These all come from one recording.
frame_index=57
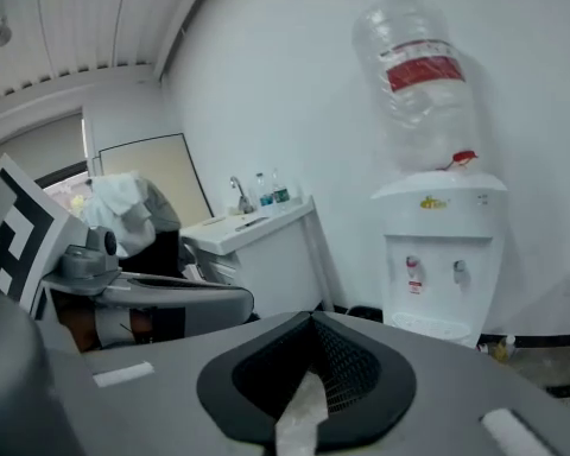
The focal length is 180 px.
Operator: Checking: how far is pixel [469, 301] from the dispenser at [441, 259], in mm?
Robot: 142 millimeters or so.
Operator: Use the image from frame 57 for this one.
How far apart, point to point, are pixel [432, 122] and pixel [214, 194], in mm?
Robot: Roughly 1504 millimeters in a straight line.
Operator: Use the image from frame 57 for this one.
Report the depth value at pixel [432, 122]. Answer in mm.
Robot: Maybe 267 millimeters.
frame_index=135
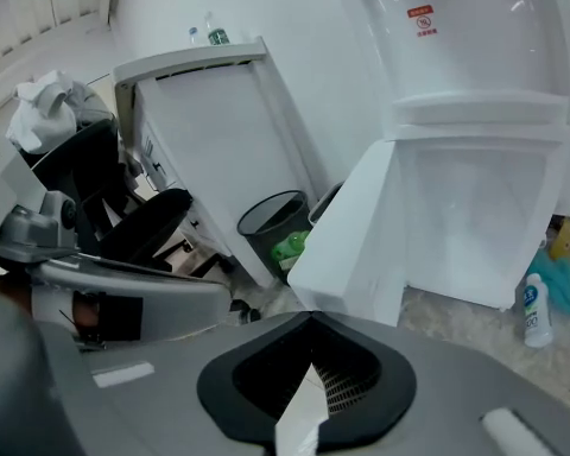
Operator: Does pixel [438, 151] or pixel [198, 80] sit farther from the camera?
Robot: I think pixel [198, 80].
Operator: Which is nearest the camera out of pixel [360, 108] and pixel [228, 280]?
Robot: Pixel [360, 108] is in front.
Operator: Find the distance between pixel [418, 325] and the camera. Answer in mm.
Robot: I'd say 321 millimeters.
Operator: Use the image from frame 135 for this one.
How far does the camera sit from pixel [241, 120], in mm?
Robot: Depth: 512 millimeters.
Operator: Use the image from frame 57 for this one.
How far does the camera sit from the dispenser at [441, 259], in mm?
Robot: 323 millimeters from the camera.
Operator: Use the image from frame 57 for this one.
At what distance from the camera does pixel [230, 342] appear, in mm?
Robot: Roughly 68 millimeters.
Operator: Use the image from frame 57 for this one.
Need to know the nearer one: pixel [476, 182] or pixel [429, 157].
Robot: Pretty sure it's pixel [476, 182].
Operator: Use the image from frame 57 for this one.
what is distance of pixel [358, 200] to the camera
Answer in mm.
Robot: 645 millimeters, roughly.
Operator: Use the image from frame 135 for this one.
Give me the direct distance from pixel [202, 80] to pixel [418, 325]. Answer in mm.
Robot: Around 838 millimeters.
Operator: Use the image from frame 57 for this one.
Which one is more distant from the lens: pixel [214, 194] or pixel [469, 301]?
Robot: The farther one is pixel [214, 194].
